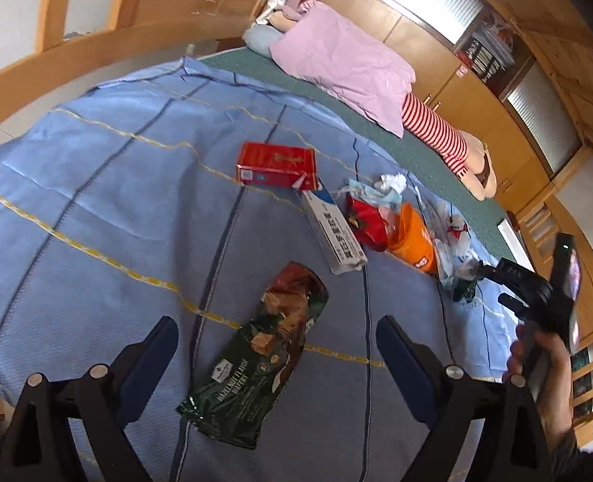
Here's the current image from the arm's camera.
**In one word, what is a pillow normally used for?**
Sleeping

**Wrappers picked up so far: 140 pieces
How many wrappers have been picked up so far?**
140 pieces

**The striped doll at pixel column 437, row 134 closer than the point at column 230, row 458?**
nope

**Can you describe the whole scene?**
Several wrappers and small boxes are scattered on a blue cloth with yellow and dark lines. Behind it are a green padded surface with a pillow and a doll, along with wooden cupboards and railings. Dark gripper fingers reach in from the bottom, and a hand holds another dark device at the right.

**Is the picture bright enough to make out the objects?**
Yes, the scene is lit well enough to see the objects clearly.

